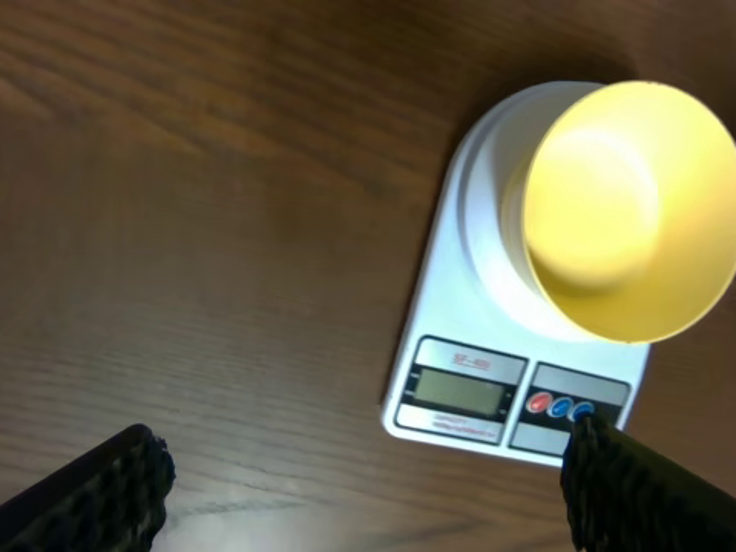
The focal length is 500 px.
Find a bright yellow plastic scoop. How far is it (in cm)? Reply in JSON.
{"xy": [634, 220], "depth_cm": 27.3}
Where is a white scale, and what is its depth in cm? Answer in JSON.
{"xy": [502, 370], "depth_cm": 28.5}
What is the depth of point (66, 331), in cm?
25.3
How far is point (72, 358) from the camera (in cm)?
25.5
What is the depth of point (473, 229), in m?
0.261
